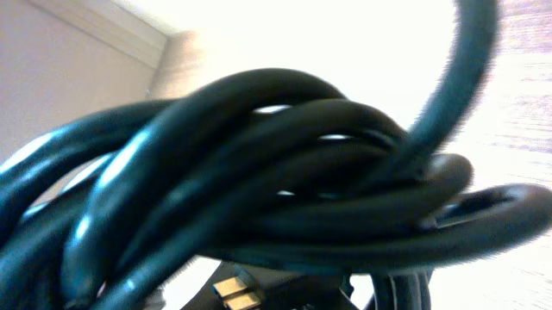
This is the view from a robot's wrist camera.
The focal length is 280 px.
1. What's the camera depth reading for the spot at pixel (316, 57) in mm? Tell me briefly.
About 432mm from the camera.
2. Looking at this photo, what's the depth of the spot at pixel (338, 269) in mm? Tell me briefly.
About 68mm from the camera.
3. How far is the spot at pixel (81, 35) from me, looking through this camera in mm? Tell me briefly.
About 717mm from the camera.
